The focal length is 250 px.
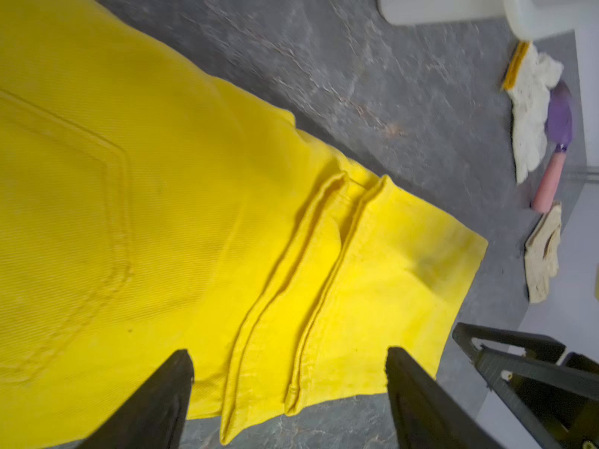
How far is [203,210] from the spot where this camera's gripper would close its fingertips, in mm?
92

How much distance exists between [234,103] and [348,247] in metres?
0.131

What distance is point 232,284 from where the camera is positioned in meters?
0.172

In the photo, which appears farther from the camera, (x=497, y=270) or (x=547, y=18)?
(x=497, y=270)

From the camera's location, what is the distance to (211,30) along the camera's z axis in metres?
0.145

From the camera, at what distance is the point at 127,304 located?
135 mm

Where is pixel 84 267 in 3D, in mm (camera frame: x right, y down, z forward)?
(-109, 20, 119)

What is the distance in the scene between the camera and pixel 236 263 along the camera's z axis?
0.551ft

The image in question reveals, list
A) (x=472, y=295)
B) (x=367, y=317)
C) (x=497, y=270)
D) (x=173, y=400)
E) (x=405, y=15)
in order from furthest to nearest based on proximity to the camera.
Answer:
(x=497, y=270) > (x=472, y=295) > (x=367, y=317) > (x=405, y=15) > (x=173, y=400)

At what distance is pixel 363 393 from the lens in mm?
297

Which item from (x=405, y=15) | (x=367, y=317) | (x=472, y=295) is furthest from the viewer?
(x=472, y=295)

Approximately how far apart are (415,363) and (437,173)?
0.899 ft

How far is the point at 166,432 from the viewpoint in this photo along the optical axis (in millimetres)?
78

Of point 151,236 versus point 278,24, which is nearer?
point 151,236

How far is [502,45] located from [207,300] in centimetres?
43.2

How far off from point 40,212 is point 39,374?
79mm

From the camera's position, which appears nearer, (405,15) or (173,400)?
(173,400)

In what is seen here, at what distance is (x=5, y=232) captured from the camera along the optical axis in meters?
0.100

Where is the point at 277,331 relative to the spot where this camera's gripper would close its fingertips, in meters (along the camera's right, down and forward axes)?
(-0.012, 0.033, 0.112)

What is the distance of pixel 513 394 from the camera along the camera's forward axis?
0.572 feet

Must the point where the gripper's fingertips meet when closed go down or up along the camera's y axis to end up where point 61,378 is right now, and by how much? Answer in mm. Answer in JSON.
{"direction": "down", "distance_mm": 28}

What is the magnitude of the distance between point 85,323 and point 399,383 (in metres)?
0.151

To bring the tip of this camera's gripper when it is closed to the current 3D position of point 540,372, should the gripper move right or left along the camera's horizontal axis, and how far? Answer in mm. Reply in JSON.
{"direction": "right", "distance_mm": 151}

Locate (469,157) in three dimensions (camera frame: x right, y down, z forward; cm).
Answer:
(21.9, -8.2, 34.3)

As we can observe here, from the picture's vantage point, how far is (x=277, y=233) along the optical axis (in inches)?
6.91

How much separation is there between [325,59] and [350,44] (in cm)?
2.8

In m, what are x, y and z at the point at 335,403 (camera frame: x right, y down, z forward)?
(0.040, 0.197, 0.301)
